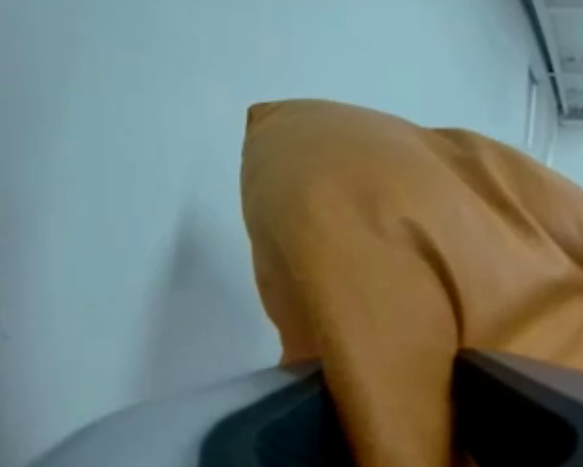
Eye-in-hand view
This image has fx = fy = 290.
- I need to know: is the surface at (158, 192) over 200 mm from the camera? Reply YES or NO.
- YES
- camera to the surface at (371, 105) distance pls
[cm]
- 76.2 cm
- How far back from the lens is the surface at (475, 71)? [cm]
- 111.3 cm
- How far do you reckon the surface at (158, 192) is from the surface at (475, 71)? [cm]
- 148.8 cm
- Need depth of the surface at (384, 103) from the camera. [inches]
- 31.1 in
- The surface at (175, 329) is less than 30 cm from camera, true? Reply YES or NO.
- NO
